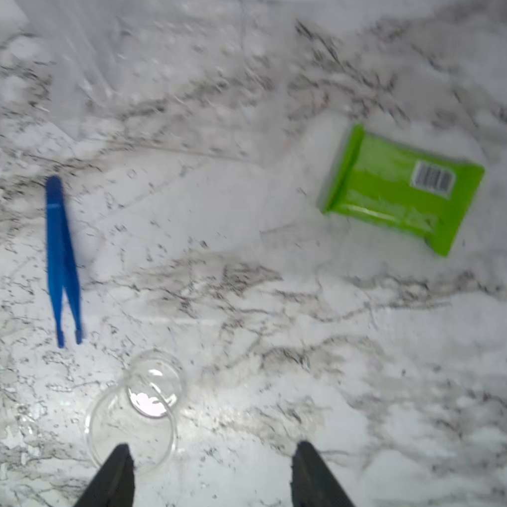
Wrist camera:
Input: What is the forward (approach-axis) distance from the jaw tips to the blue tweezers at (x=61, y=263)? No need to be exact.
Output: 13 cm
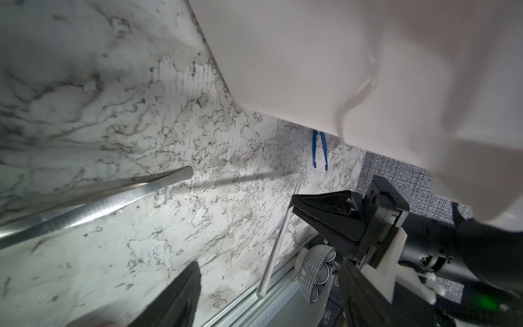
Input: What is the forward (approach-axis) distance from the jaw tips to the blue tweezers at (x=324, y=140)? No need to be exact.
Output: 22 cm
